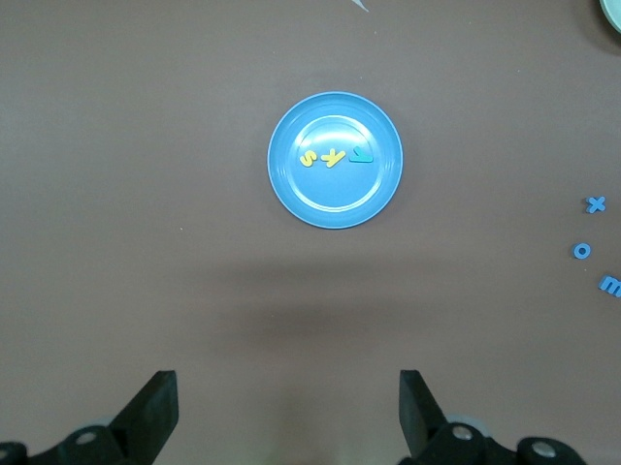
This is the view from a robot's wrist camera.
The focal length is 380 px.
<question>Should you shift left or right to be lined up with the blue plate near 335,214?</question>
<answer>right</answer>
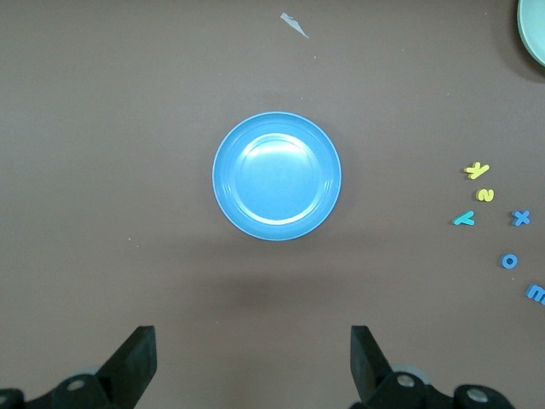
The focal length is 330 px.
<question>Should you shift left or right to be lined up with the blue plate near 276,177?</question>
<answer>right</answer>
